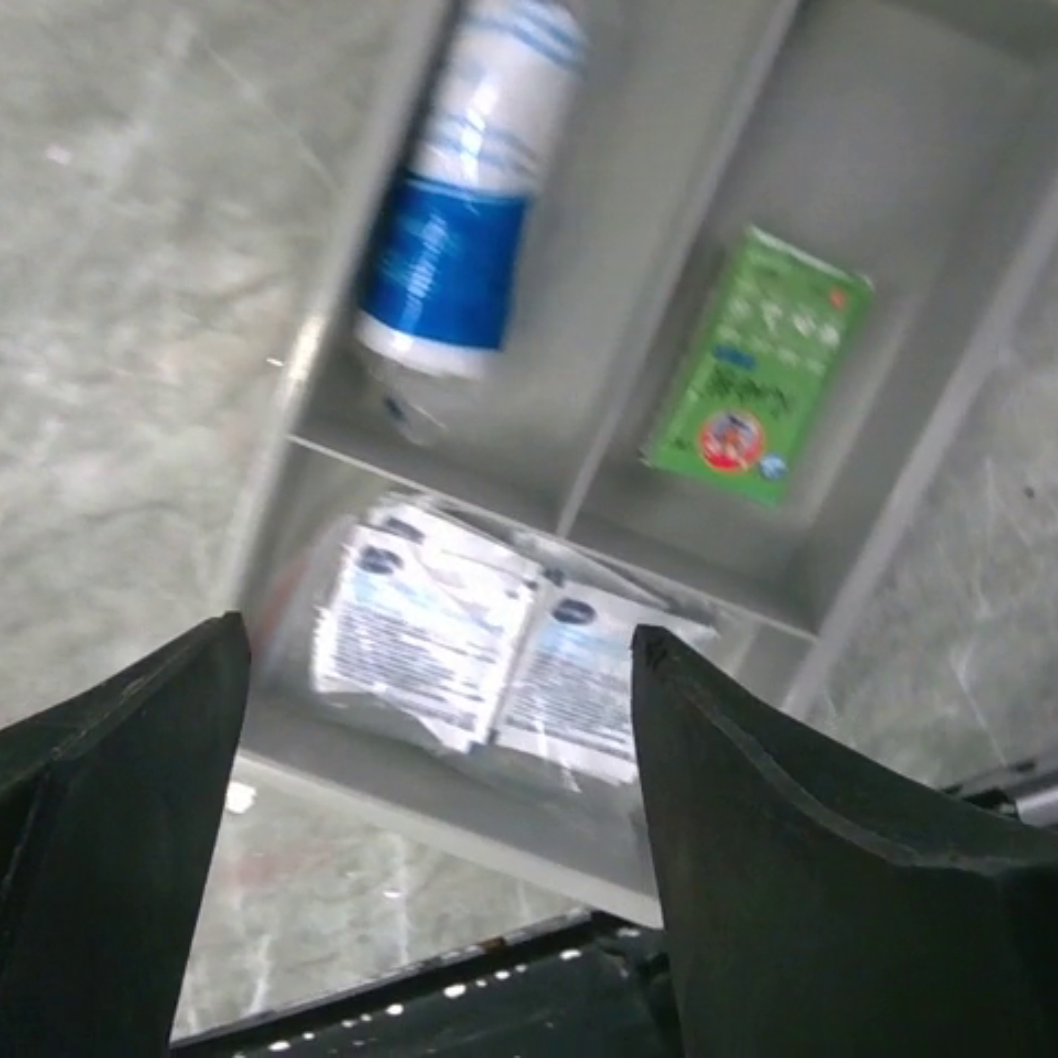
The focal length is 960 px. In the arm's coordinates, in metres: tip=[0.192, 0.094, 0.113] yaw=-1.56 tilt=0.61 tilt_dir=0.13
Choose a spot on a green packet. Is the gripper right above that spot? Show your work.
Green packet: pixel (785, 309)
Where the gripper would land: (478, 503)
Error right in the image: about 0.072 m
Error up in the image: about 0.047 m
Image right, in the arm's axes = (cos(yaw), sin(yaw)) = (cos(-1.56), sin(-1.56)) = (0.011, -1.000)
Image up, in the arm's axes = (-sin(yaw), cos(yaw)) = (1.000, 0.011)
Move = error right * image right + error up * image up = 0.072 * (0.011, -1.000) + 0.047 * (1.000, 0.011) = (0.048, -0.071) m
Goal = tip + move = (0.192, 0.094) + (0.048, -0.071) = (0.240, 0.023) m
Distance to move = sqrt(0.048^2 + (-0.071)^2) = 0.086 m
Lined up (within 0.02 m)? 0.086 >= 0.02, so no
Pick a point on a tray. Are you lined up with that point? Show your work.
Tray: pixel (876, 126)
Where the gripper would land: (478, 503)
Error right in the image: about 0.094 m
Error up in the image: about 0.090 m
Image right, in the arm's axes = (cos(yaw), sin(yaw)) = (cos(-1.56), sin(-1.56)) = (0.011, -1.000)
Image up, in the arm's axes = (-sin(yaw), cos(yaw)) = (1.000, 0.011)
Move = error right * image right + error up * image up = 0.094 * (0.011, -1.000) + 0.090 * (1.000, 0.011) = (0.091, -0.093) m
Goal = tip + move = (0.192, 0.094) + (0.091, -0.093) = (0.283, 0.001) m
Distance to move = sqrt(0.091^2 + (-0.093)^2) = 0.130 m
Lined up (within 0.02 m)? 0.130 >= 0.02, so no
